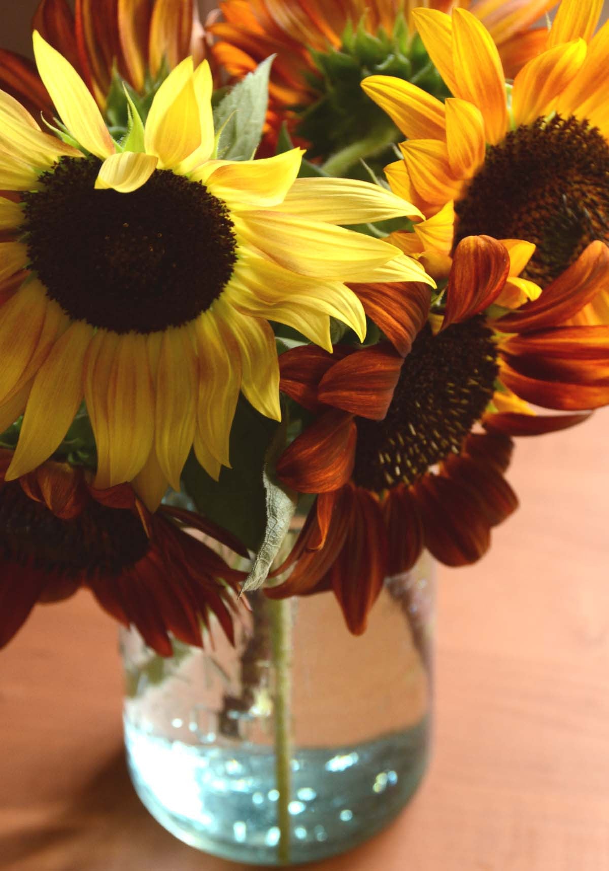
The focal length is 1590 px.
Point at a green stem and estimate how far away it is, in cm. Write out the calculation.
Location: (282, 714)
Edge pixels: (279, 599), (284, 863)
Size in pixels = sqrt((284 - 279)^2 + (863 - 599)^2) = 264 px
Real size: about 9.0 cm
Depth = focal length * real size / size in pixels = 1590 * 9.0 / 264 = 54.2 cm
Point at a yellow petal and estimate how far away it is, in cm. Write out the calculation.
Location: (310, 244)
Edge pixels: (235, 228), (388, 259)
Size in pixels = sqrt((388 - 235)^2 + (259 - 228)^2) = 156 px
Real size: about 3.8 cm
Depth = focal length * real size / size in pixels = 1590 * 3.8 / 156 = 38.7 cm
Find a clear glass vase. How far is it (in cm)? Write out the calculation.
Location: (286, 725)
Edge pixels: (139, 793), (430, 659)
Size in pixels = sqrt((430 - 139)^2 + (793 - 659)^2) = 320 px
Real size: about 11.4 cm
Depth = focal length * real size / size in pixels = 1590 * 11.4 / 320 = 56.6 cm
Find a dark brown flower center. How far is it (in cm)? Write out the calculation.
Location: (127, 248)
Edge pixels: (24, 225), (232, 269)
Size in pixels = sqrt((232 - 24)^2 + (269 - 225)^2) = 213 px
Real size: about 5.5 cm
Depth = focal length * real size / size in pixels = 1590 * 5.5 / 213 = 41.1 cm
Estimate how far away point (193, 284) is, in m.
0.42
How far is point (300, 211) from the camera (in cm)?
39.1
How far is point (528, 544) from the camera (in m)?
0.76
